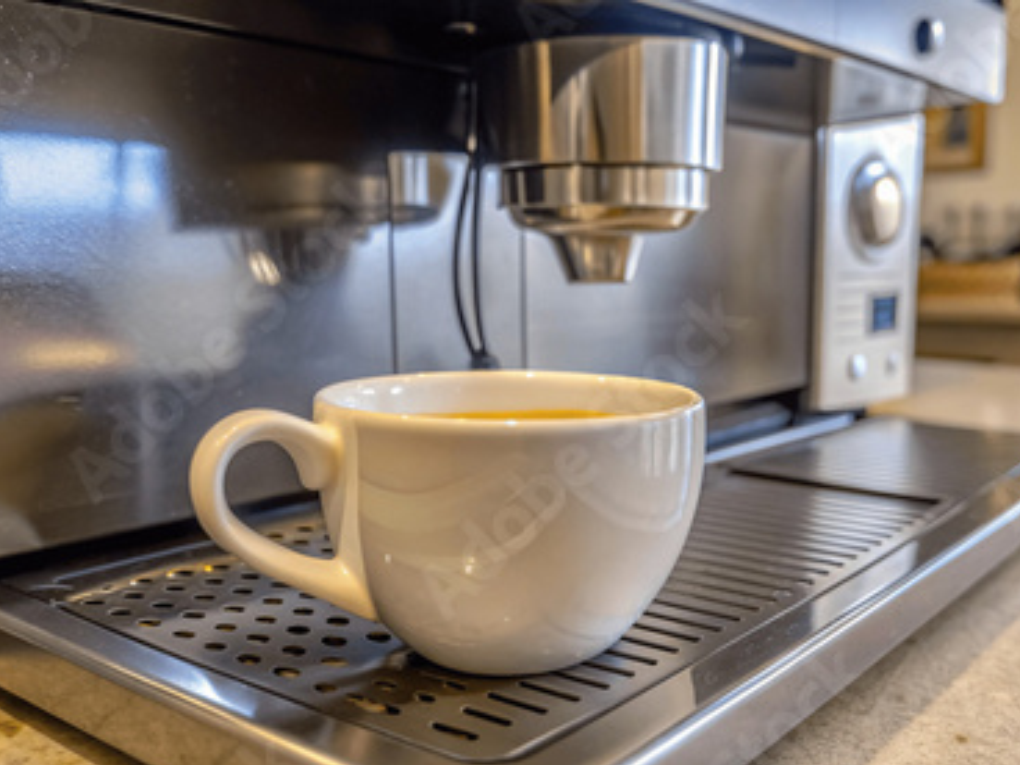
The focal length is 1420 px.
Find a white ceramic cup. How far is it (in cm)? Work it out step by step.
Pixel: (480, 505)
Endpoints: (192, 494), (691, 516)
Apparent size = sqrt((691 - 192)^2 + (516 - 494)^2) = 499 px
Actual size: about 11.1 cm
Depth = focal length * actual size / apparent size = 1420 * 11.1 / 499 = 31.6 cm
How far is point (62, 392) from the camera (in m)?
0.390
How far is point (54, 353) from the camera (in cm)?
38.7
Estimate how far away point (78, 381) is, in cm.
39.3
